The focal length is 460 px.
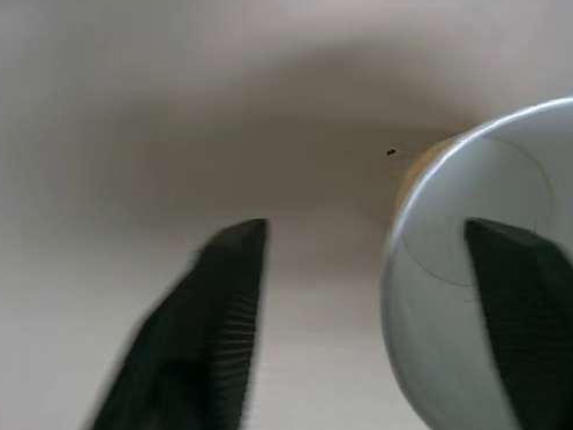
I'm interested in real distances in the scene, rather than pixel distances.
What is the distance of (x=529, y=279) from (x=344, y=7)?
0.394 ft

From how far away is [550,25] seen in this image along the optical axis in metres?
0.15

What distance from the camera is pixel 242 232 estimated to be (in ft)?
0.31

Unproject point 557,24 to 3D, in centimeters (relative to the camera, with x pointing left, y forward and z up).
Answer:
(-9.4, 14.8, 6.6)

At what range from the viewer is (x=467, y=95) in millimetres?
157

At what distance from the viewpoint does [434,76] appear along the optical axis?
0.16 metres

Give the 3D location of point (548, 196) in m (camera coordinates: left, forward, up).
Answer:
(-0.093, 0.155, 0.006)

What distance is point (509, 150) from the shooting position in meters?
0.15

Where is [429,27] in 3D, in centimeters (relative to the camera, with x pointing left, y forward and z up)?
(-5.0, 15.4, 6.6)

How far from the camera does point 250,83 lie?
0.548 ft

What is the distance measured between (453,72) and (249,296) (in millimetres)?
117

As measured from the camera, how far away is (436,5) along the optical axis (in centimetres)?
15.2

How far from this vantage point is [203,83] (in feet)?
0.56

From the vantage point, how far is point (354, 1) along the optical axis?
0.15m

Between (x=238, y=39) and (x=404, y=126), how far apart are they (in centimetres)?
6.8

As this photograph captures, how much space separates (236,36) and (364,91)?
5.0cm

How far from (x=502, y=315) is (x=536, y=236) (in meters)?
0.02

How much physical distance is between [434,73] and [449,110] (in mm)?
14
